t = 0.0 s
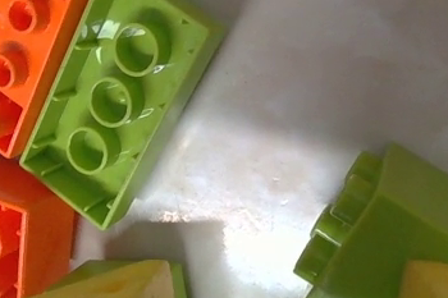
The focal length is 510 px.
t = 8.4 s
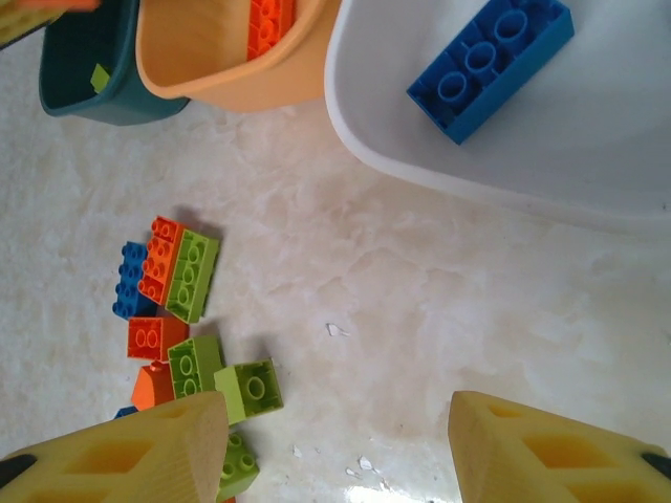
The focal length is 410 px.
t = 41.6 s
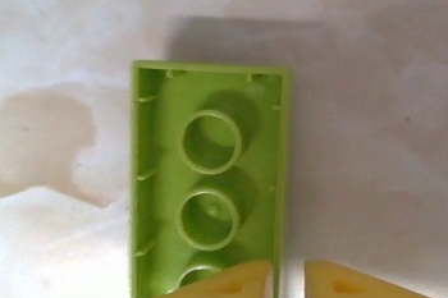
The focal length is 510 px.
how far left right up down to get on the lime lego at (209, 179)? Left: 0.7 in; up: 0.3 in
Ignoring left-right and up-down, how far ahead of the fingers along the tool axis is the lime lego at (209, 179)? 0.9 in
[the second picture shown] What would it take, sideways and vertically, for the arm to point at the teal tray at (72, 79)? Left: 9.6 in; up: 2.2 in
